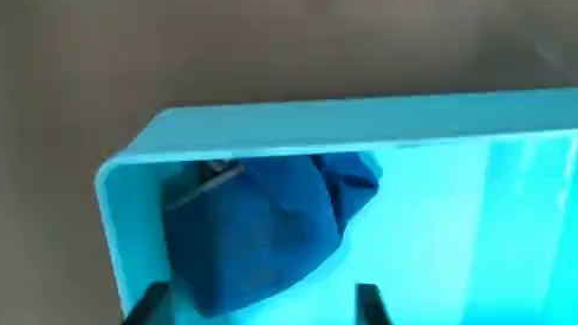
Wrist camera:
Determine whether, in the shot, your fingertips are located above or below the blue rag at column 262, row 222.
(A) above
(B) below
B

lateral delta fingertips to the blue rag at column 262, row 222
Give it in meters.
Left 0.012 m

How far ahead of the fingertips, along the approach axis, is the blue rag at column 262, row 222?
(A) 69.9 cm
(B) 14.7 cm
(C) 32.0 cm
B

